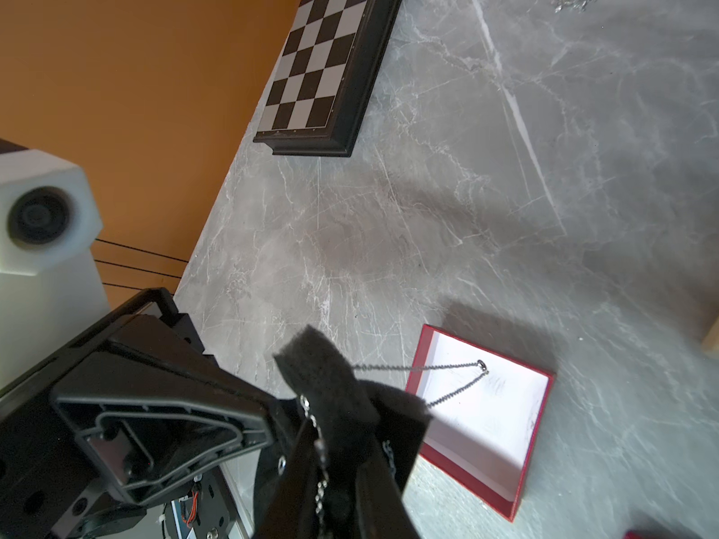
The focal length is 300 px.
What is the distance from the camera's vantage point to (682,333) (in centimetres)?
18.2

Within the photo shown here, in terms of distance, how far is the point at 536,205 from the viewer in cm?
23.4

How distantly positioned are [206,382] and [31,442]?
6.0cm

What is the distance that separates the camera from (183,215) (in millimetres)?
545

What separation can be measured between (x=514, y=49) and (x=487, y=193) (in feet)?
0.403

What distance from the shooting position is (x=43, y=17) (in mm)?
339

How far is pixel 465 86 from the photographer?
28.8 centimetres

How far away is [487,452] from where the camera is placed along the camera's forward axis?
219 millimetres

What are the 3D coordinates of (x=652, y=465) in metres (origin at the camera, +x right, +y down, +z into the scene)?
(0.156, 0.098, 0.178)

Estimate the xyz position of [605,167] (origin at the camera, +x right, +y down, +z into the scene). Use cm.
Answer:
(16.5, -6.4, 21.6)

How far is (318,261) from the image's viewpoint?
34.7cm

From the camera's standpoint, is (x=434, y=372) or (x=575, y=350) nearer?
(x=575, y=350)

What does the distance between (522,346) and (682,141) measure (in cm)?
15.0

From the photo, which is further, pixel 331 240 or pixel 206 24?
pixel 206 24

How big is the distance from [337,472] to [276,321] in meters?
0.311

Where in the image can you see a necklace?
(481, 364)

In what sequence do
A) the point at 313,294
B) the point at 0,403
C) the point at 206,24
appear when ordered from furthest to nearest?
the point at 206,24, the point at 313,294, the point at 0,403

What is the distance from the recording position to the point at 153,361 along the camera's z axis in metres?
0.117
